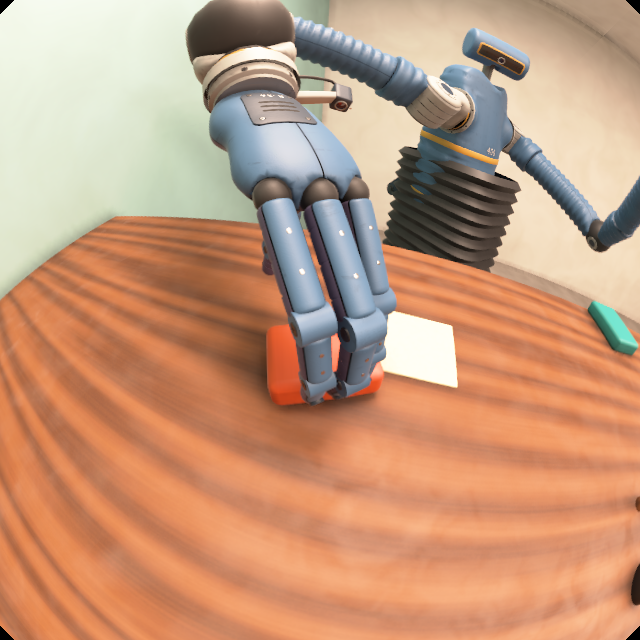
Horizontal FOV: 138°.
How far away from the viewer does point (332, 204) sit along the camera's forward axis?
102 mm

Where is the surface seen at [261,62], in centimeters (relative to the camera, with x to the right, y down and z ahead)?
(-3.4, -14.8, 10.0)

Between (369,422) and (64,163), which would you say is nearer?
(369,422)

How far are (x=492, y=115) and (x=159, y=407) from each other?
1.032 m

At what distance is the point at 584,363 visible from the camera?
0.802ft

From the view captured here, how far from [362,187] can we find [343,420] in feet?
0.538

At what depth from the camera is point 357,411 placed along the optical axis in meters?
0.204

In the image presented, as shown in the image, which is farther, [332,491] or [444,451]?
[444,451]

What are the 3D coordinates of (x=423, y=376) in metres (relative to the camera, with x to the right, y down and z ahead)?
(0.095, 0.052, 0.229)

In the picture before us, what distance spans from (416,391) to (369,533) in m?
0.127

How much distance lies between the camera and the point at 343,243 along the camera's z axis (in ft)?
0.336

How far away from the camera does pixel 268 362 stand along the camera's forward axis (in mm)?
204

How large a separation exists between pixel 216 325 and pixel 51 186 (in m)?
0.621

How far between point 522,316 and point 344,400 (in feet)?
0.999

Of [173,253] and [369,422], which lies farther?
[173,253]

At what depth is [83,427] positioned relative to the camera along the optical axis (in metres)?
0.159

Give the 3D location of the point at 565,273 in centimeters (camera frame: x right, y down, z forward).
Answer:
(261.0, -49.4, 195.1)

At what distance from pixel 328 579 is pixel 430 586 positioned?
0.067m

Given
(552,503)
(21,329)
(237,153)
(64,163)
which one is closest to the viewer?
(237,153)

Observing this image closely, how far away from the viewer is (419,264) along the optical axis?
1.296 ft

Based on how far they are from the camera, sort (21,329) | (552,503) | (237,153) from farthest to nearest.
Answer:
(21,329), (552,503), (237,153)

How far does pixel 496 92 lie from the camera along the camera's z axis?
0.475 m

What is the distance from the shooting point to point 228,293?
0.311 metres
